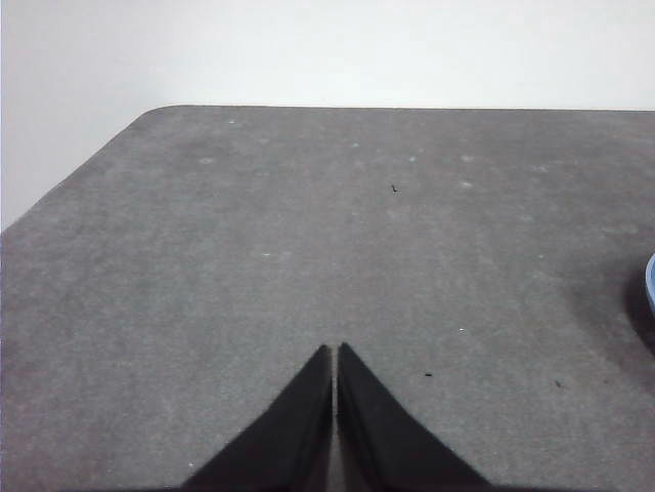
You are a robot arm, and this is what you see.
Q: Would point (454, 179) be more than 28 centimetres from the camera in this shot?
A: yes
